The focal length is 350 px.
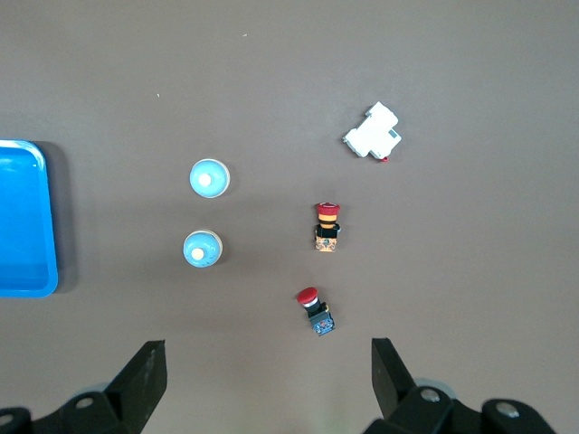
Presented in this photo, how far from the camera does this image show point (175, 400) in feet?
2.160

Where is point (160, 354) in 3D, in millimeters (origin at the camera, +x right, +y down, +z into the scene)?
(-55, 58, 147)

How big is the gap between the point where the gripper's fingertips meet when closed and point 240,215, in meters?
0.442

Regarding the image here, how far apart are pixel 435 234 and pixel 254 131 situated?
350 mm

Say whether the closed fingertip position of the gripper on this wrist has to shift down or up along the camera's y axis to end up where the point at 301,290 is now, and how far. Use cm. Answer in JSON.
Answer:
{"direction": "down", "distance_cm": 6.7}

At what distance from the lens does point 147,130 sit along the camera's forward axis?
1.873 ft

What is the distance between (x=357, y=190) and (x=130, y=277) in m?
0.423

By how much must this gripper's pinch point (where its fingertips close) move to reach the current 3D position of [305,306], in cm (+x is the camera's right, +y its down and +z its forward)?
(3.4, 8.9, 43.1)

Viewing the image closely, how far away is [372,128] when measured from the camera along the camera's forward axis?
53.8 cm

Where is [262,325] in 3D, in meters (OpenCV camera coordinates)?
(-0.052, 0.193, 0.629)

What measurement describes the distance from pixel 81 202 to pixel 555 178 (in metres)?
0.795

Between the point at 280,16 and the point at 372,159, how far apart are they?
0.265 meters

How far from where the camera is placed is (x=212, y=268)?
61.1 cm

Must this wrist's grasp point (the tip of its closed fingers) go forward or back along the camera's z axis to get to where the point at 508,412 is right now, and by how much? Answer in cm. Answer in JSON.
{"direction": "back", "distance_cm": 7.0}

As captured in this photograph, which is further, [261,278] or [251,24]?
[261,278]

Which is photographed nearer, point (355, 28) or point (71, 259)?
point (355, 28)

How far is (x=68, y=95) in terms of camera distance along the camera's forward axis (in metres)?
0.562

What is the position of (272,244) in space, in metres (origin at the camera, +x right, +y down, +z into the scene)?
(-0.033, 0.045, 0.602)

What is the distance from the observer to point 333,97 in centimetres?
55.8

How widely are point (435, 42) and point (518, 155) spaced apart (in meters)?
0.227

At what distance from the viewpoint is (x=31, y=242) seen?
602mm

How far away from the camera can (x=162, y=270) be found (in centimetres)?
61.2

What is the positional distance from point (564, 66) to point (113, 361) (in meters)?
0.916

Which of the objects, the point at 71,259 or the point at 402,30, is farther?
the point at 71,259

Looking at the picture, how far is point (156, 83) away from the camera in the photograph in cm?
55.8
